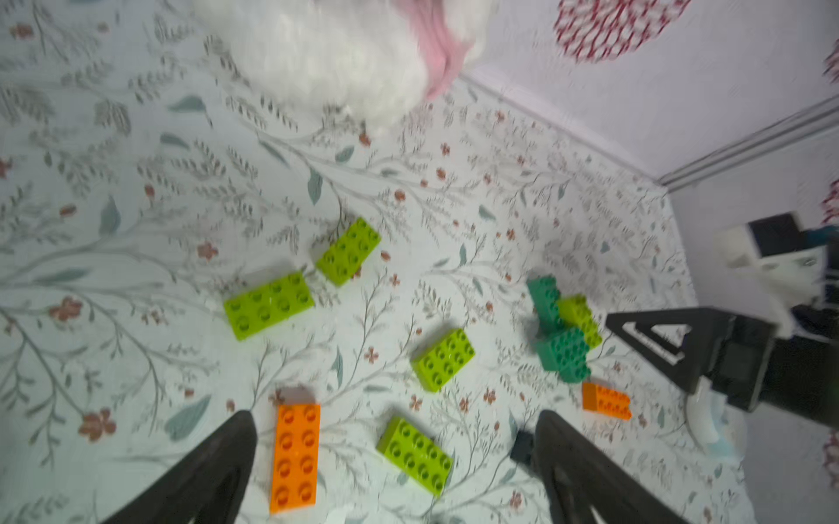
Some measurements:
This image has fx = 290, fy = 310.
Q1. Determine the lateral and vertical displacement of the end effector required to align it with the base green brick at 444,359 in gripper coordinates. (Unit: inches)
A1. Move the gripper 1.8 inches right and 5.0 inches down.

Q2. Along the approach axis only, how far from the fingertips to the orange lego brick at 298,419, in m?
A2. Something like 0.087 meters.

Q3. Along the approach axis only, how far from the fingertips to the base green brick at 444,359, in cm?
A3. Roughly 15.6 centimeters.

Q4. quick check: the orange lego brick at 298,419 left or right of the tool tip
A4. Left for the orange lego brick at 298,419.

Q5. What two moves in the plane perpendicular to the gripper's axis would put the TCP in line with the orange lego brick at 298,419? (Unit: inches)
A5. You'd move 3.0 inches left and 4.6 inches down.

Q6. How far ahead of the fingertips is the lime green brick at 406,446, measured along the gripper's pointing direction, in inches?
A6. 3.8 inches.

